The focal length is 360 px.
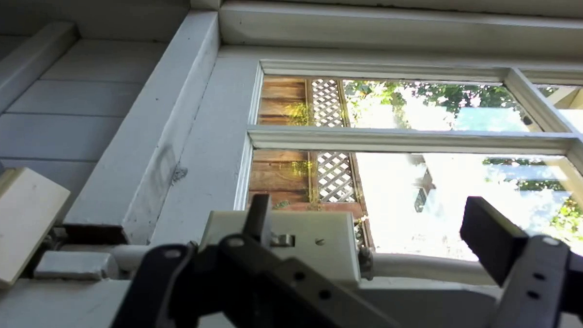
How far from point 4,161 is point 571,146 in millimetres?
656

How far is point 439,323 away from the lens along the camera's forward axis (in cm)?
8.3

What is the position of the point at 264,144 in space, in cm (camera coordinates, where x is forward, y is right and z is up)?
(43.5, -3.3, 2.4)

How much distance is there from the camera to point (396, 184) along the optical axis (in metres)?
0.407

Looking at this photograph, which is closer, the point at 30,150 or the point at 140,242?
the point at 140,242

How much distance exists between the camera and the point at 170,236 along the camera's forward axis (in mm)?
315

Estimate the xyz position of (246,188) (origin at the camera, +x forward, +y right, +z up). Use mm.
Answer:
(383, -49, -27)

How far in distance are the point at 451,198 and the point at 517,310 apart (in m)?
0.345

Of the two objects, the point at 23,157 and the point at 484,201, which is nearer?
the point at 484,201

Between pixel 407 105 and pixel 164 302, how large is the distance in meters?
0.501

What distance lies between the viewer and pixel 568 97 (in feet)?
1.826

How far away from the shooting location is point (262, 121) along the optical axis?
1.544 feet

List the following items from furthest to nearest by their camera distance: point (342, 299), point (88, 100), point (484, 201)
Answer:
point (88, 100), point (484, 201), point (342, 299)

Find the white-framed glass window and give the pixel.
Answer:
(411, 139)

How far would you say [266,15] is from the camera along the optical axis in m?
0.568

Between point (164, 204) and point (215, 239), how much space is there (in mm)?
108

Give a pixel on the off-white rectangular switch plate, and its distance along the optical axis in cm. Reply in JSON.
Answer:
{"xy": [309, 230], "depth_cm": 25.9}

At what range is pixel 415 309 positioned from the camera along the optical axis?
0.087 metres

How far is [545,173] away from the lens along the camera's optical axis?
1.407ft
